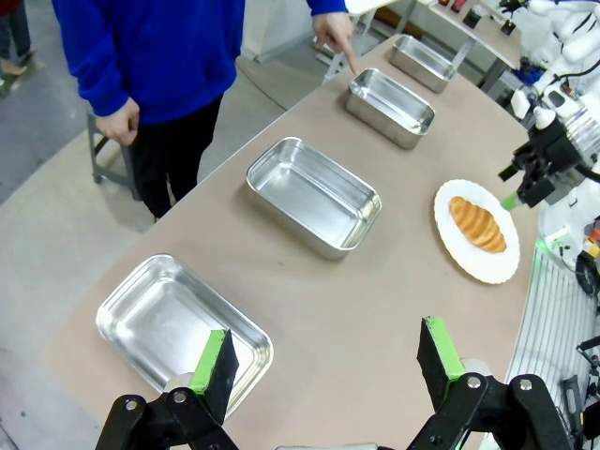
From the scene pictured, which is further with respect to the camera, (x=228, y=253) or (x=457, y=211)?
(x=457, y=211)

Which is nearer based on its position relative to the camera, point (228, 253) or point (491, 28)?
point (228, 253)

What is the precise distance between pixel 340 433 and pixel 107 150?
161.3 centimetres

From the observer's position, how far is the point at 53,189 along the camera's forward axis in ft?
4.218

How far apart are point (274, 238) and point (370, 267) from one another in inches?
6.05

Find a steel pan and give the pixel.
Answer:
(390,107)

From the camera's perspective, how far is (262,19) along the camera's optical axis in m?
1.780

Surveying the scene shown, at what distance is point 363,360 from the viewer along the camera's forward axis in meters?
0.441

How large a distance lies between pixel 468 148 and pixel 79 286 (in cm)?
144.3

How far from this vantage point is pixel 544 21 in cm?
168.6

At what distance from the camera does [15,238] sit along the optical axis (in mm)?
1131

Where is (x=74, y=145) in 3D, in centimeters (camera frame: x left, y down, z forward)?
(119.6, -49.9, 141.0)

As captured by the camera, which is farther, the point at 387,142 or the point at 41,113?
the point at 41,113

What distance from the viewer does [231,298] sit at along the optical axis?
43.1 cm

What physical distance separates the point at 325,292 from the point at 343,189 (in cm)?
17.0

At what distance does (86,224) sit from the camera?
127.3 centimetres

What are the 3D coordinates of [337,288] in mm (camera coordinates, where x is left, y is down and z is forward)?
(-43, 65, 480)

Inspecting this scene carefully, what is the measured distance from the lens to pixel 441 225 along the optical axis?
574mm
